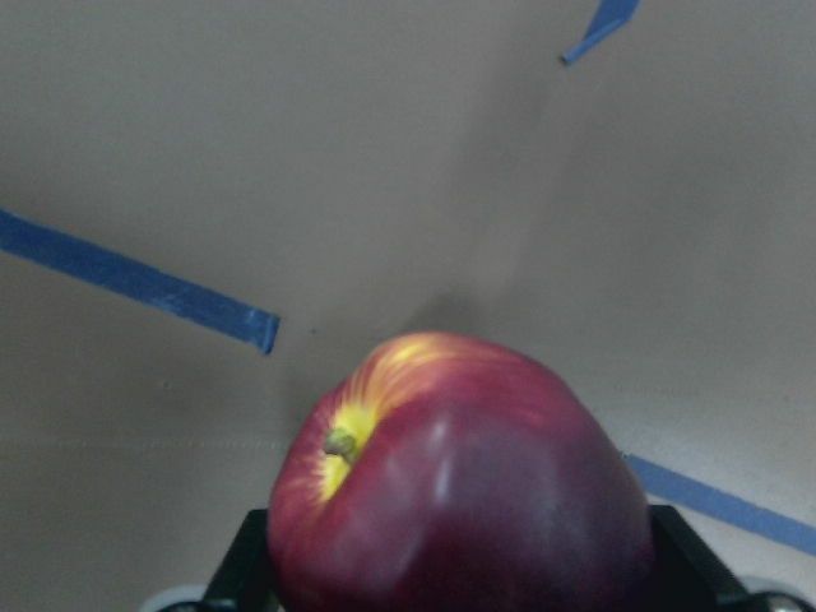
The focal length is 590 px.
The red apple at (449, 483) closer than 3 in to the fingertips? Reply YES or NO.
YES

